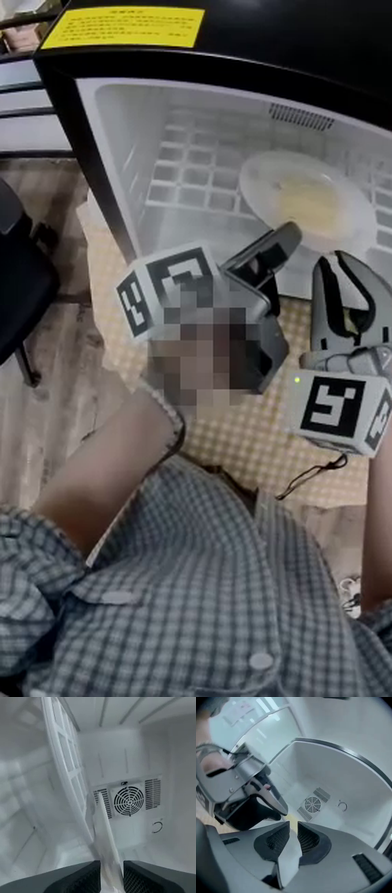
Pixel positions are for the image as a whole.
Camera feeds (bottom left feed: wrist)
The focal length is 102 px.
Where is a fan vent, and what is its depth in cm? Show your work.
Position in the image: (128, 800)
Opposite edges: (117, 812), (140, 789)
Size in the image = √((140 - 117)² + (812 - 789)²) = 33 px
Physical size ≈ 8.3 cm
Distance = focal length · physical size / size in the image = 102 · 8.3 / 33 = 25.7 cm
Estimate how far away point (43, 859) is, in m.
0.222
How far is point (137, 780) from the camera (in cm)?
24.6
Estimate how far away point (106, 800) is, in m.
0.258
